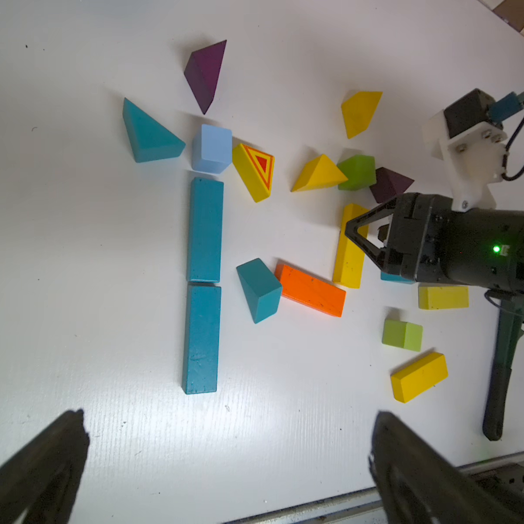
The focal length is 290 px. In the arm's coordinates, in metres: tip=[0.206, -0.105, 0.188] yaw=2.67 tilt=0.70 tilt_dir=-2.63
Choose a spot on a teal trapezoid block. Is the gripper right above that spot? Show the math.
Teal trapezoid block: pixel (258, 289)
Spot straight below the gripper: (144, 342)
Gap right in the image ≈ 0.100 m
Gap up in the image ≈ 0.043 m
Image right, in the arm's axes = (cos(yaw), sin(yaw)) = (cos(2.67), sin(2.67)) = (-0.891, 0.454)
Image up, in the arm's axes = (-sin(yaw), cos(yaw)) = (-0.454, -0.891)
Move = gap right × image right + gap up × image up = 0.100 × (-0.891, 0.454) + 0.043 × (-0.454, -0.891) = (-0.109, 0.007) m
Target = tip + move = (0.206, -0.105) + (-0.109, 0.007) = (0.097, -0.098) m
Distance to move = √((-0.109)² + 0.007²) = 0.109 m
Lined up (within 0.02 m)? 0.109 ≥ 0.02, so no
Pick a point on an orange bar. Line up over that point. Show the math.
Orange bar: pixel (311, 289)
Spot straight below the gripper: (144, 342)
Gap right in the image ≈ 0.170 m
Gap up in the image ≈ 0.043 m
Image right, in the arm's axes = (cos(yaw), sin(yaw)) = (cos(2.67), sin(2.67)) = (-0.891, 0.454)
Image up, in the arm's axes = (-sin(yaw), cos(yaw)) = (-0.454, -0.891)
Move = gap right × image right + gap up × image up = 0.170 × (-0.891, 0.454) + 0.043 × (-0.454, -0.891) = (-0.171, 0.039) m
Target = tip + move = (0.206, -0.105) + (-0.171, 0.039) = (0.035, -0.066) m
Distance to move = √((-0.171)² + 0.039²) = 0.175 m
Already lined up (within 0.02 m)? 0.175 ≥ 0.02, so no
